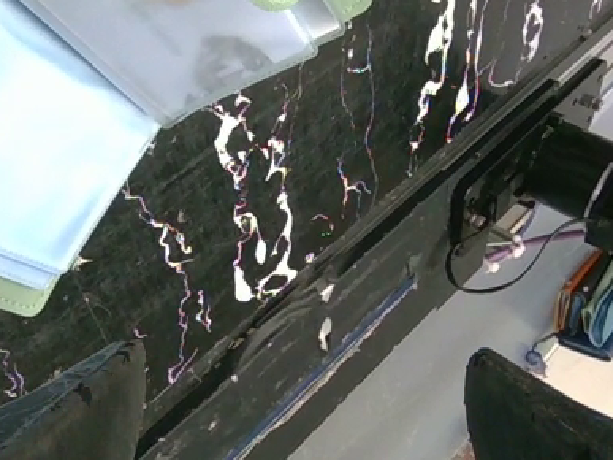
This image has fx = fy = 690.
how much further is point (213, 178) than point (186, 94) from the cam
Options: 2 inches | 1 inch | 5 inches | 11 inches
2 inches
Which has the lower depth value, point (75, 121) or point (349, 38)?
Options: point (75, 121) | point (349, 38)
point (75, 121)
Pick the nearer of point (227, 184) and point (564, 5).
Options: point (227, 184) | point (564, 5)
point (227, 184)
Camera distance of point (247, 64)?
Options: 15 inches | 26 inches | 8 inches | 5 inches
8 inches
